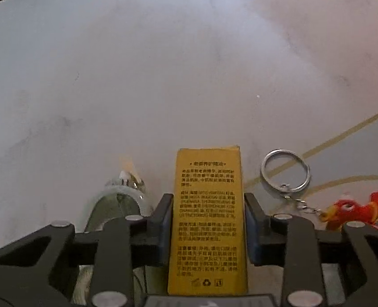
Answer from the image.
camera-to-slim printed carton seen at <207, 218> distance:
134 millimetres
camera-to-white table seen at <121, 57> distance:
246 millimetres
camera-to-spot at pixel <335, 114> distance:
215 millimetres
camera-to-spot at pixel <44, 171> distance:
187 millimetres
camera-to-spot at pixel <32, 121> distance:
210 millimetres
